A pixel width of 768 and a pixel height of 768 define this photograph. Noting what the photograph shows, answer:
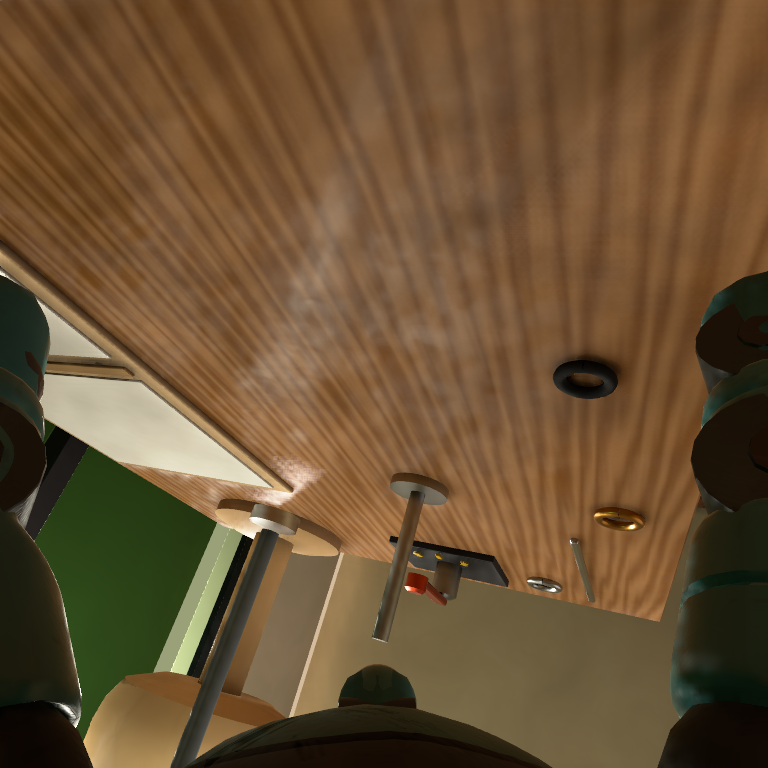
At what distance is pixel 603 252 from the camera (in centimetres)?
25.8

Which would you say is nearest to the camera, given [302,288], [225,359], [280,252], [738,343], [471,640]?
[738,343]

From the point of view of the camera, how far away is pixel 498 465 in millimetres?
503

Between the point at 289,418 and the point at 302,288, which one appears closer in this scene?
the point at 302,288

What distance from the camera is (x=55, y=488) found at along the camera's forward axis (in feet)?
3.603

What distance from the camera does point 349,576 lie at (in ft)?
8.250

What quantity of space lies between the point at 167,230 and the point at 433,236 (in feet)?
0.547

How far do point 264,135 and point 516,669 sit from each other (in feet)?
7.431

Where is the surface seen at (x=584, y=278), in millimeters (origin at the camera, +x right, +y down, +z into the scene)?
(99, -52, 275)

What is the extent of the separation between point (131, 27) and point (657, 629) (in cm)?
234.3

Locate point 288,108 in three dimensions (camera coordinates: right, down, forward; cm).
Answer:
(-4.1, -11.7, 23.8)

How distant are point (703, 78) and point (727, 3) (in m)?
0.023

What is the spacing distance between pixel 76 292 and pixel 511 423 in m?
0.356

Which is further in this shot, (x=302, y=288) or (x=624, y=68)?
(x=302, y=288)

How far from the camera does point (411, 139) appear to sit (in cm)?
23.4

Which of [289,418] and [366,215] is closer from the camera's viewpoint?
[366,215]

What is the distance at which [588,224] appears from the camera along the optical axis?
24.6 centimetres

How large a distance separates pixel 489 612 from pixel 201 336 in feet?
6.923

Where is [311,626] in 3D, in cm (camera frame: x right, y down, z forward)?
(-29.1, 97.4, 224.2)

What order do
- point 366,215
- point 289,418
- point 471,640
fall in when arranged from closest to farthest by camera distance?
point 366,215
point 289,418
point 471,640

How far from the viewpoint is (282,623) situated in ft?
6.731

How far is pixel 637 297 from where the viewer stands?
0.276 m

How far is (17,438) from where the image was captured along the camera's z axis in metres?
0.073
